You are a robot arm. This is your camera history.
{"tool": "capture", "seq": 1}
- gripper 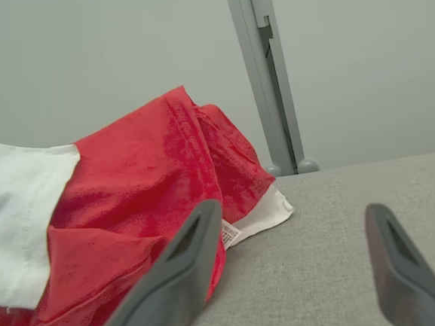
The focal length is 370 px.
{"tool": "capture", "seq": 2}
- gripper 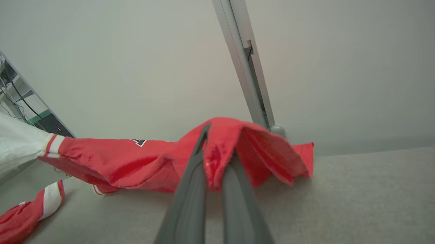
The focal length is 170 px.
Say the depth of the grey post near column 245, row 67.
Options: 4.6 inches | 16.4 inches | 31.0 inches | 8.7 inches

16.4 inches

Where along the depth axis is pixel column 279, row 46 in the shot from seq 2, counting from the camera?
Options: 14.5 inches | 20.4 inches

14.5 inches

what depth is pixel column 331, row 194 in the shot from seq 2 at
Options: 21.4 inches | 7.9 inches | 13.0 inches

7.9 inches

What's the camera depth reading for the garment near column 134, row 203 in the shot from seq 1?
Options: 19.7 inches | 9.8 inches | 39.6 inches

9.8 inches

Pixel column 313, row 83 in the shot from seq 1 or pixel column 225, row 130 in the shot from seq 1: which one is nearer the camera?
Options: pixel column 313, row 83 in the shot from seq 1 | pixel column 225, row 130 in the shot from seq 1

pixel column 225, row 130 in the shot from seq 1

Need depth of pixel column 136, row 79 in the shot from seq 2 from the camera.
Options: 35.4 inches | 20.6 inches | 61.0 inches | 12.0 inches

20.6 inches

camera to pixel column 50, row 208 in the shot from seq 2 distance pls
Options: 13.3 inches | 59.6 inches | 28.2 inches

13.3 inches

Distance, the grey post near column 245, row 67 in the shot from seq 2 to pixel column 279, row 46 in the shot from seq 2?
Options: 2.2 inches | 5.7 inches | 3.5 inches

3.5 inches

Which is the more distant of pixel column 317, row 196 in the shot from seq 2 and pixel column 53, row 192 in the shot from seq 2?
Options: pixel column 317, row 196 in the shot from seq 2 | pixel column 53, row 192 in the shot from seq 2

pixel column 53, row 192 in the shot from seq 2

